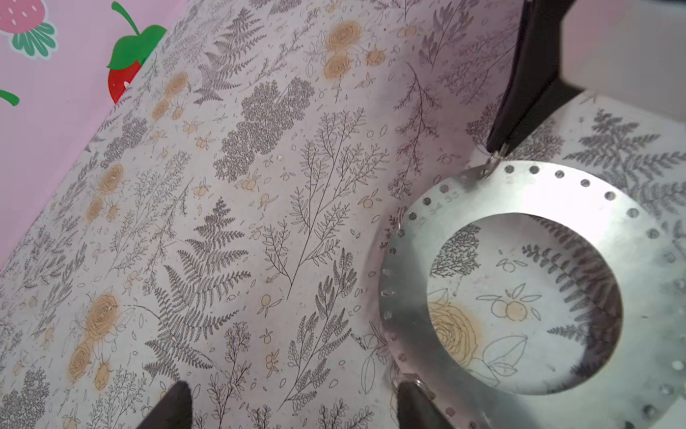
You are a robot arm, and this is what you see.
How far is point (235,95) to point (89,34)? Measure in centimetres. A rough figure will do. Don't use digits.
Twenty-eight centimetres.
How far is point (46,102) to point (533,2)? Measure in centimetres. A rough figure will do. Don't use digits.
Fifty-seven centimetres.
How far is point (583,0) to point (285,208)? Measure in centimetres. A rough figure will do. Don't use digits.
Twenty-three centimetres.
What distance is point (235,95) from the camera at? Measure in centimetres. A rough figure will do. Don't use digits.
Thirty-seven centimetres.
